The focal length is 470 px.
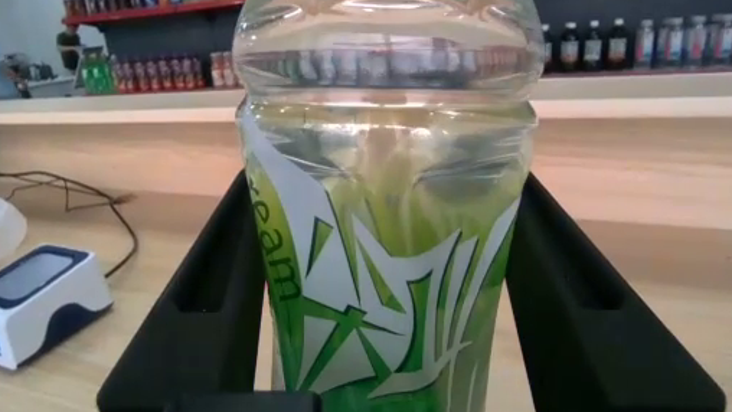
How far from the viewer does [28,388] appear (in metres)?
0.397

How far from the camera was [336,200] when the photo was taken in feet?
0.273

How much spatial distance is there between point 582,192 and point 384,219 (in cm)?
53.9

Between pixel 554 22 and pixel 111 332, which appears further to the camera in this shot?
pixel 554 22

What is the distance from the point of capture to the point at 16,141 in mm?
896

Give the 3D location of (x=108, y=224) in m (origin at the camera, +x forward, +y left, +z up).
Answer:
(0.716, 0.401, -0.029)

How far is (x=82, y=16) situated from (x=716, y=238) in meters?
2.448

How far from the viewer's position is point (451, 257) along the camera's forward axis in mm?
89

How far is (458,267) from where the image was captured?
9.1cm

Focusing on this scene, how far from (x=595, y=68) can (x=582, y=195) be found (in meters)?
1.355

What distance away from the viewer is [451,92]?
0.272 feet

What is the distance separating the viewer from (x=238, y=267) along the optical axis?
9.0 centimetres

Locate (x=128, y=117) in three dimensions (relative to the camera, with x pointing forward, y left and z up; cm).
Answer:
(65.0, 33.8, 12.6)

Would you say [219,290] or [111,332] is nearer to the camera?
[219,290]

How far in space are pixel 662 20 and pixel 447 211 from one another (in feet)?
6.643

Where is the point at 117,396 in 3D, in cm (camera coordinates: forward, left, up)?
(6.5, 3.5, -2.7)

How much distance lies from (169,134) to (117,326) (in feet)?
1.259

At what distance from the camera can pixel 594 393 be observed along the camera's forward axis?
0.236ft

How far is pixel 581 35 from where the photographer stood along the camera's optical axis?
1.758m

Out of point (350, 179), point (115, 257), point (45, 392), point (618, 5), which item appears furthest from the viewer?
point (618, 5)

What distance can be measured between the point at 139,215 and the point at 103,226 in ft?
0.178

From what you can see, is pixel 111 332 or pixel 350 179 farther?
pixel 111 332

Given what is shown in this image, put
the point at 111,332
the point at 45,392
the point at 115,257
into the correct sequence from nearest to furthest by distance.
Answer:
the point at 45,392 → the point at 111,332 → the point at 115,257
